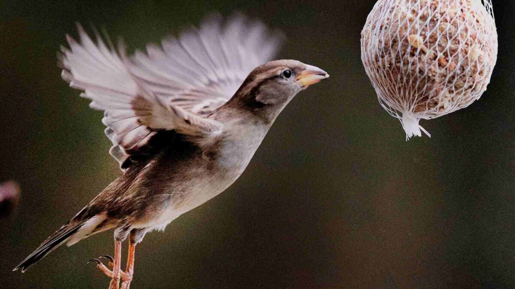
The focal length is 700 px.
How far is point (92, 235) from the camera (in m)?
0.28
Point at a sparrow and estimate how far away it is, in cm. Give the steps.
Location: (173, 125)
Opposite edges: (26, 269), (263, 27)
Span in pixels = sqrt((263 - 26)^2 + (269 - 27)^2) = 339 px
Real span ≈ 13.6 cm
Depth = focal length * real span / span in pixels = 700 * 13.6 / 339 = 28.1 cm
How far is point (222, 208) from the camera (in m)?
0.30
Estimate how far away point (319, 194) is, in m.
0.32
